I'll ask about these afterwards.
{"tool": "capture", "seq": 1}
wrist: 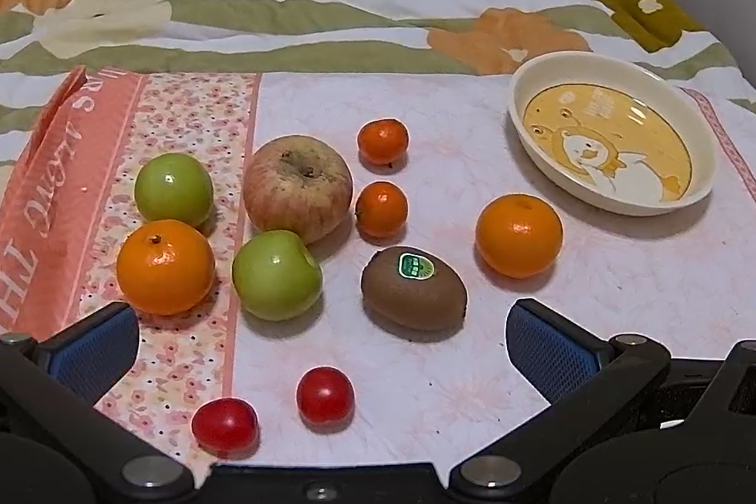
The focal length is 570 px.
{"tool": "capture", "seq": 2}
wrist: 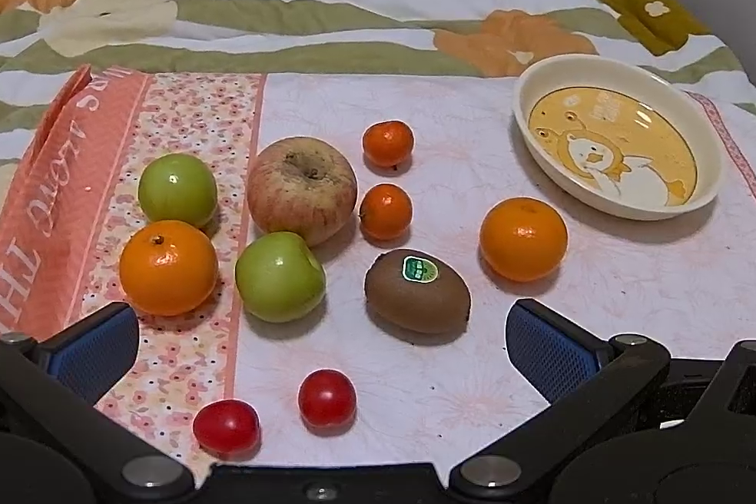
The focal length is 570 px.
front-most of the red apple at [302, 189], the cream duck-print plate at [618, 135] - the red apple
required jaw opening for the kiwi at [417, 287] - 66 millimetres
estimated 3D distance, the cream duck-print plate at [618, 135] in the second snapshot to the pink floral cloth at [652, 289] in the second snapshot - 160 millimetres
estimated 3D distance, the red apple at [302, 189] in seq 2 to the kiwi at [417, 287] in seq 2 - 90 millimetres
